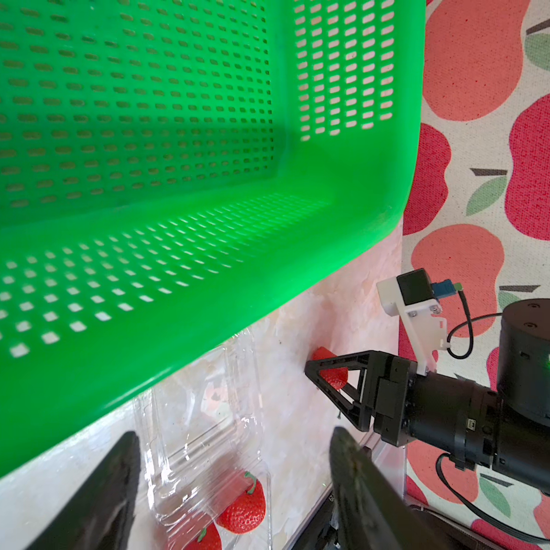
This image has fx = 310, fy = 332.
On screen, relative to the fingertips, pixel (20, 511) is lower.
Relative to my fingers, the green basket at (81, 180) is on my left.
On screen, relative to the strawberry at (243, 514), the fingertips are higher.
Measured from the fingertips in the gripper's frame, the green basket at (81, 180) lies 8 cm left, 6 cm up and 9 cm forward.
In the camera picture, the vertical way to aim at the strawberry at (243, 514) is down.
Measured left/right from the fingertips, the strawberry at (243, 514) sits 1 cm right.
